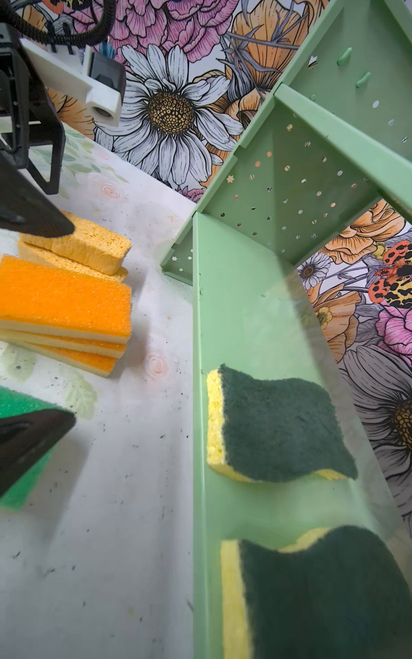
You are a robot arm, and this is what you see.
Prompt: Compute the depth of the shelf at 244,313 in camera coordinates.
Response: roughly 250mm

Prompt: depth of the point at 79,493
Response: roughly 202mm

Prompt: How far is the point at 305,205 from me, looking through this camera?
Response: roughly 338mm

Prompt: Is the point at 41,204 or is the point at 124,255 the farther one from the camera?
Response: the point at 124,255

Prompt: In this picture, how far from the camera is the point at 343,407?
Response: roughly 247mm

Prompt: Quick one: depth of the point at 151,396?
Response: roughly 284mm

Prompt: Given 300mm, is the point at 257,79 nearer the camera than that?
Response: no

